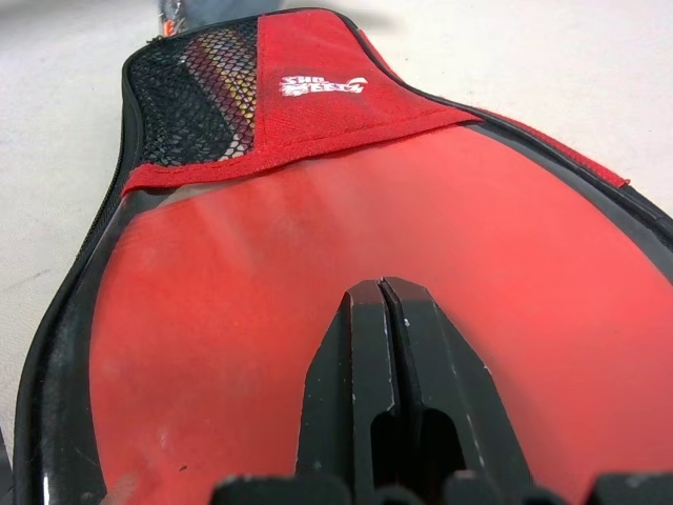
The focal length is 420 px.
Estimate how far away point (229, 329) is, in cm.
10.4
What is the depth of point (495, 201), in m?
0.115
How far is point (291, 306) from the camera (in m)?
0.106
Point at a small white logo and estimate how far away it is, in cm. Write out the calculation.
Location: (298, 84)
Endpoints: (280, 86), (362, 86)
Span in the image = 362 - 280 = 82 px
Actual span ≈ 2.8 cm
Distance = focal length × actual span / span in the image = 420 × 2.8 / 82 = 14.3 cm
